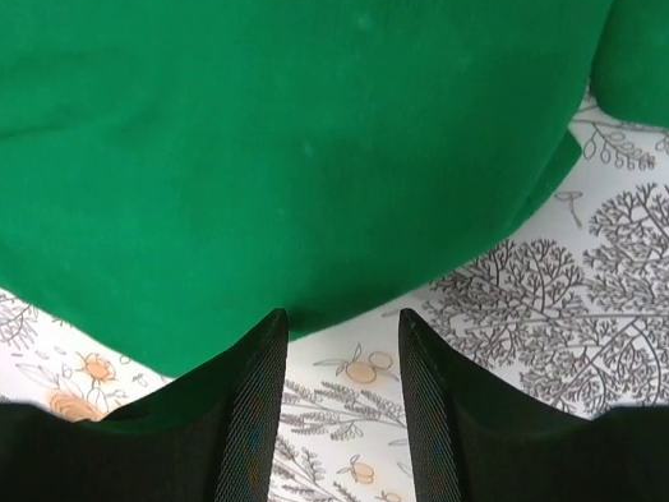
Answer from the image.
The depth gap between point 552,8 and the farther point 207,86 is 3.8 cm.
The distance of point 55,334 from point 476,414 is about 22.5 cm.
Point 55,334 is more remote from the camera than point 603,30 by 13.4 cm.
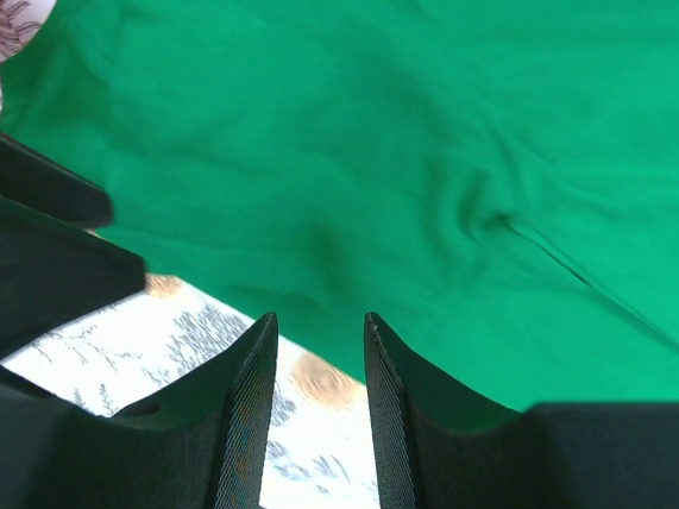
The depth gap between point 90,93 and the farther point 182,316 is 4.8 cm.
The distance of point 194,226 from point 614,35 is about 18.7 cm.
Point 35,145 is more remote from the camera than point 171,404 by 12.8 cm.
